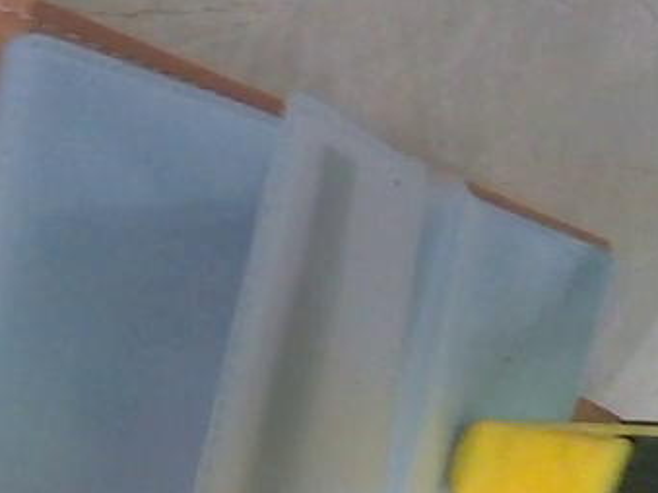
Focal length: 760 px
Query: Check whether point x=476, y=197 lies at a greater depth than point x=610, y=286.
1) No 2) Yes
Result: 1
Query: Check whether point x=39, y=404 lies at a greater depth than point x=639, y=121.
1) No 2) Yes
Result: 1
Query: Check whether point x=550, y=37 lies at a greater depth than point x=162, y=426.
1) No 2) Yes
Result: 2
Query: Taking 20 cm as the threshold, is point x=162, y=363 beyond it from the camera?
1) Yes 2) No
Result: 2
Query: what's the real distance point x=550, y=37 to point x=162, y=426
1) 8.1 cm 2) 11.6 cm
Result: 2
